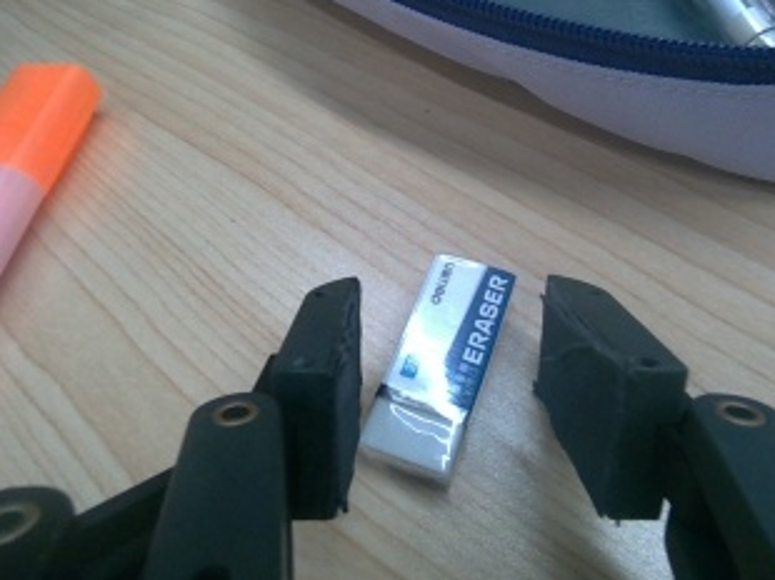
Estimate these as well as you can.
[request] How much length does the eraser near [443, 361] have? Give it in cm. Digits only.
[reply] 4.4
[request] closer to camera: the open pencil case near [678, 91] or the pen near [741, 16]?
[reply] open pencil case
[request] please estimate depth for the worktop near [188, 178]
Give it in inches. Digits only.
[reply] 5.9
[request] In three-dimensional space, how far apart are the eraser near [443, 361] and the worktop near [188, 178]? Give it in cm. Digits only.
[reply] 9.3
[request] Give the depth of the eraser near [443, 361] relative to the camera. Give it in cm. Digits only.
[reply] 10.3
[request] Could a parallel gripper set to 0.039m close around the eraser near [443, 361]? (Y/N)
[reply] Y
